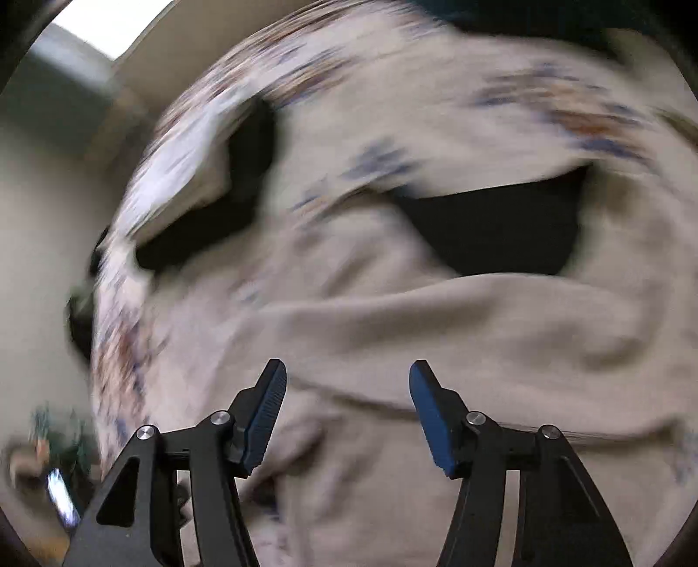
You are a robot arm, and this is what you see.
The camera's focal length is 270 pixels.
The 3D distance between pixel (405,339) and pixel (140,341) comes to 32.6 cm.
Of pixel (422,97) and pixel (405,339), the one in front from the camera's view is pixel (405,339).
In terms of distance to the camera, between pixel (140,341) and pixel (292,300) the larger belongs to pixel (140,341).
